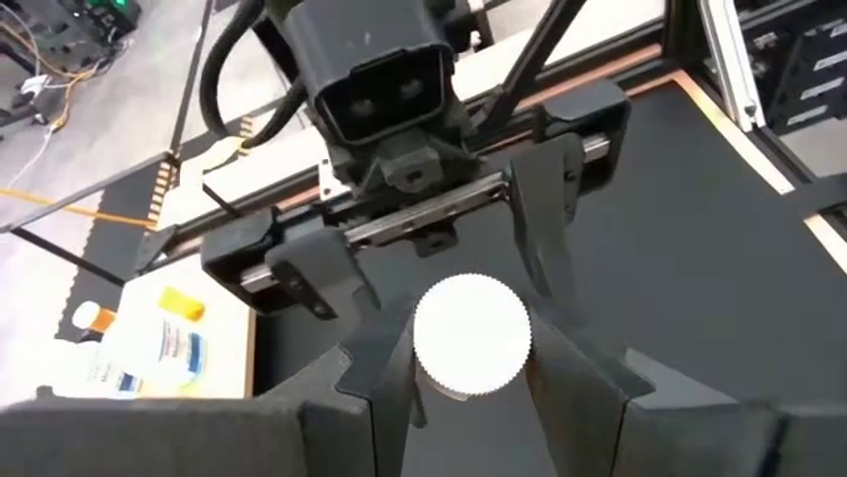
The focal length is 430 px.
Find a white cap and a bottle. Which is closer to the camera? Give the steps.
White cap: at (471, 317), depth: about 9.1 cm
Bottle: at (84, 375), depth: about 39.7 cm
Depths: 9.1 < 39.7
Answer: white cap
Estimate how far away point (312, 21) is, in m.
0.129
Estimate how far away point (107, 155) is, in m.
2.709
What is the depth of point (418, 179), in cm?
17.0
